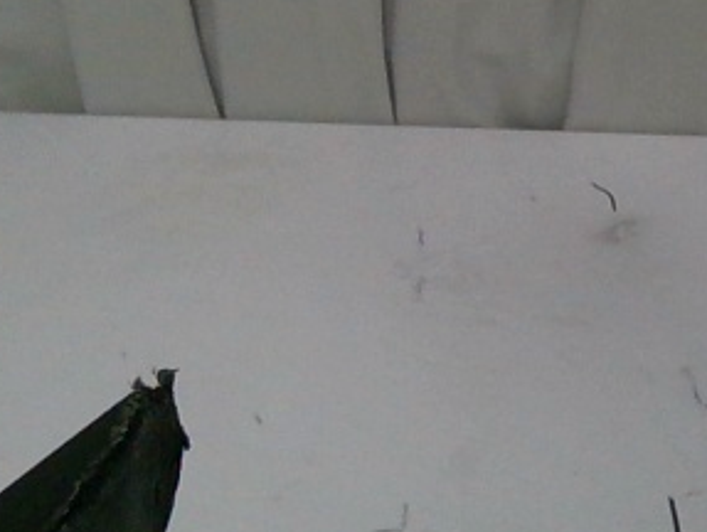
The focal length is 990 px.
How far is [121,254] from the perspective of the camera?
58.2 centimetres

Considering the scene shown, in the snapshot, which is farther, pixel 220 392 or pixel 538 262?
pixel 538 262

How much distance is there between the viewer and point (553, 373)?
0.484m

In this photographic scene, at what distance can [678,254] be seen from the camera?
1.840ft

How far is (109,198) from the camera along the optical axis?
631 mm

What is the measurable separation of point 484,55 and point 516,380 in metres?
0.258

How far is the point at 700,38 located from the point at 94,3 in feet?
1.293

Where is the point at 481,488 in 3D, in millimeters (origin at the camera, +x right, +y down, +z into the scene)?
(56, 95, 426)

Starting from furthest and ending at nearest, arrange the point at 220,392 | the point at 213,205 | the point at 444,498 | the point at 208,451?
1. the point at 213,205
2. the point at 220,392
3. the point at 208,451
4. the point at 444,498

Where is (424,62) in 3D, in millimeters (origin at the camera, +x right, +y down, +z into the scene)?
(49, -138, 658)

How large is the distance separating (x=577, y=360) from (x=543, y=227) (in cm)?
11.8

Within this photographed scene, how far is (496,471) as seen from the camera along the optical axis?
1.427 ft

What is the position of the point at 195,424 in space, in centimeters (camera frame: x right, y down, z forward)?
(-7.0, 7.2, 46.8)

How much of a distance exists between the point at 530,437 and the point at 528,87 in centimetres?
29.4

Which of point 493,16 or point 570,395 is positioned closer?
point 570,395

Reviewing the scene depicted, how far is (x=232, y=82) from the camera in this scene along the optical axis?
685 millimetres

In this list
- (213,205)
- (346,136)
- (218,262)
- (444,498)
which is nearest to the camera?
(444,498)

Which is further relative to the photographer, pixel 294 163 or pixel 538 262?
pixel 294 163

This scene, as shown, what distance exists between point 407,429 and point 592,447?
84mm

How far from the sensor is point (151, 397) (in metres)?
0.100

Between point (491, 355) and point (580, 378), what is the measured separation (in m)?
0.046

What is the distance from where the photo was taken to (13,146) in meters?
0.687

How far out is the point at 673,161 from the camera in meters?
0.647
